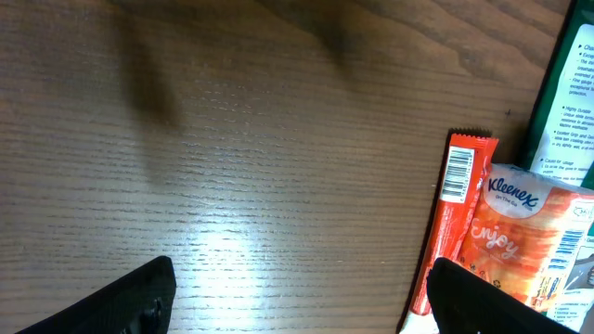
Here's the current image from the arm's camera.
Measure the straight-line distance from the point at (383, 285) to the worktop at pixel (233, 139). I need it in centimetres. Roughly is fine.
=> 14 cm.
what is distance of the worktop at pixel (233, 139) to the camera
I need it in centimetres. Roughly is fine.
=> 14 cm.
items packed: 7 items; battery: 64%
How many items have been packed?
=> 7 items have been packed.
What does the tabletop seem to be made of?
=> Dark brown wood
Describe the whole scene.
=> A dark wooden surface with visible grain fills most of the view, with a patch of light reflecting off its lower part. Several items are gathered at the right, including a narrow red packet with a barcode, an orange and white Kleenex pack and a dark green item with a printed white label. Two dark gripper tips poke in from the bottom edge.
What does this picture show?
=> It shows a dark brown wooden surface with a few packaged items, including an orange Kleenex pack, along the right side and black gripper tips at the bottom.
